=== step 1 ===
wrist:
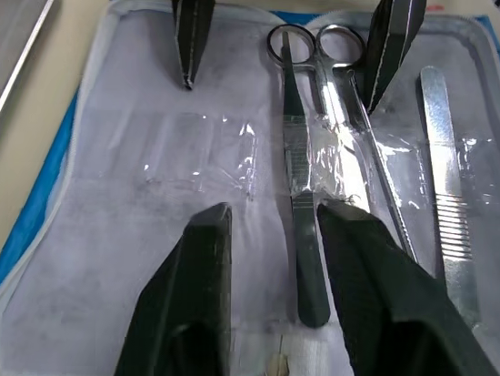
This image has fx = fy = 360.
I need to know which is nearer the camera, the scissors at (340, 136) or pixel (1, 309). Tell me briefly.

Closer: pixel (1, 309)

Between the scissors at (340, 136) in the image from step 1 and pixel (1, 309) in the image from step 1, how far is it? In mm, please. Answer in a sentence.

They're about 130 millimeters apart.

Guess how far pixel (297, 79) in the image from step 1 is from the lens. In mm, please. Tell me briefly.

About 149 millimeters from the camera.

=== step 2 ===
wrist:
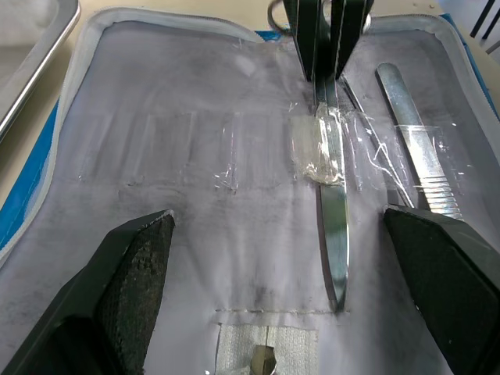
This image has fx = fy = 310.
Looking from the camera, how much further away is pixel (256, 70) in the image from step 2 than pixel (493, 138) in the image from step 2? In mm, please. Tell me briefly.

Approximately 31 millimeters.

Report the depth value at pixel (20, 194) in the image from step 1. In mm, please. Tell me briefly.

Somewhere near 132 millimeters.

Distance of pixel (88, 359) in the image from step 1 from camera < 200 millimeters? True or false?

True

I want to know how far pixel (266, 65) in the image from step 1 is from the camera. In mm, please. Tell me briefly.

Close to 153 millimeters.

